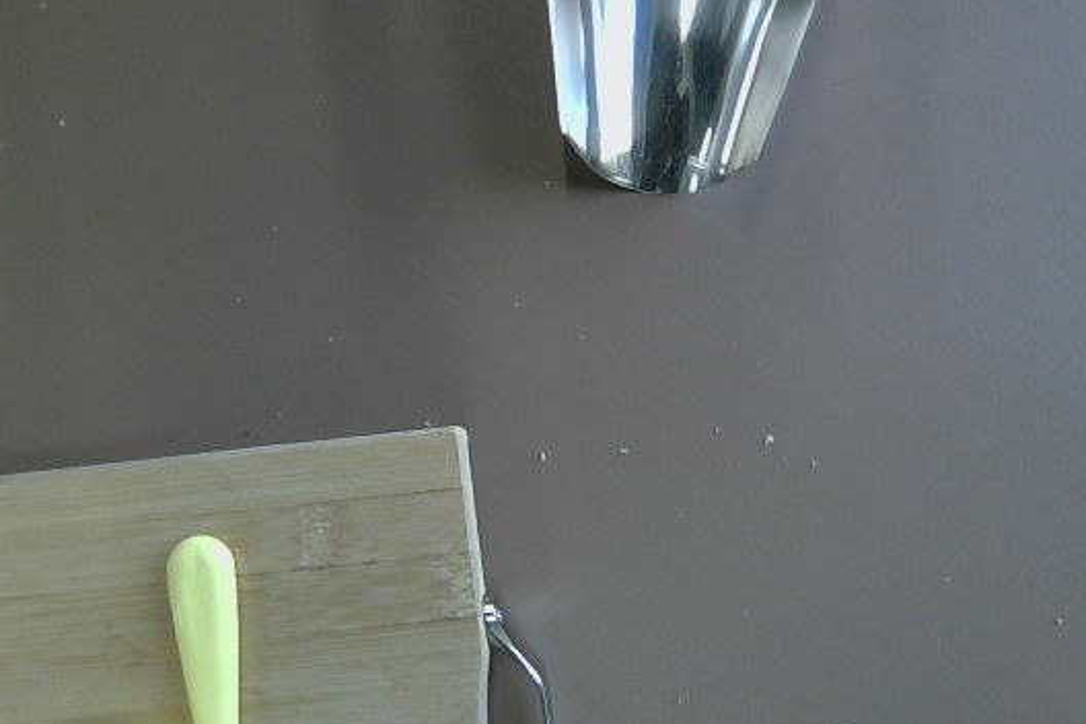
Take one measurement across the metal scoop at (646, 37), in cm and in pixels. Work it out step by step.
True size ≈ 8.4 cm
Edges: (550, 37), (803, 37)
Apparent size = 803 - 550 = 253 px
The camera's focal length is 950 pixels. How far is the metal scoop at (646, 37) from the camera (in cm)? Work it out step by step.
Depth = focal length * true size / apparent size = 950 * 8.4 / 253 = 31.5 cm
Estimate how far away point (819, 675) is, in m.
0.34
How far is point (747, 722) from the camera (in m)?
0.34
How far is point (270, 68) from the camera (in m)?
0.34
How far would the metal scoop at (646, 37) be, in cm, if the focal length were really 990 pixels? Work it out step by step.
Depth = focal length * true size / apparent size = 990 * 8.4 / 253 = 32.9 cm
